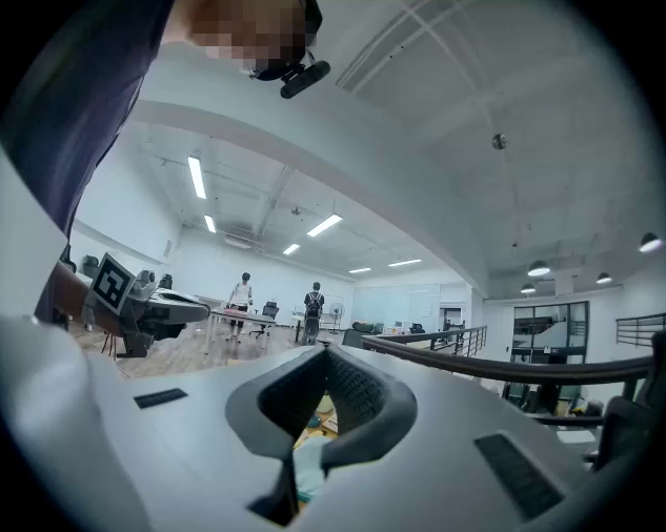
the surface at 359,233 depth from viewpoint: 15 ft
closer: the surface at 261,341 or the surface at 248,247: the surface at 261,341
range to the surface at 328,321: 18 ft
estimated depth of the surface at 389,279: 19 ft
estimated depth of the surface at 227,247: 16 ft
